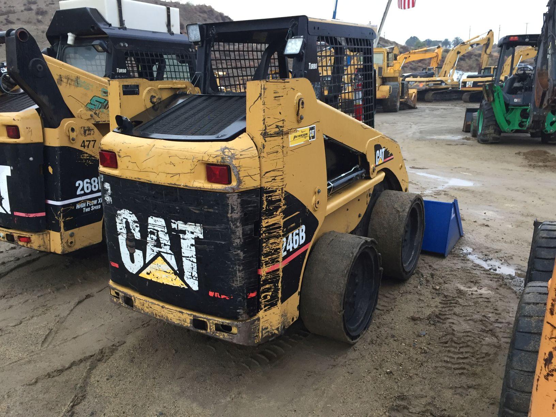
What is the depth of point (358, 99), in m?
4.008
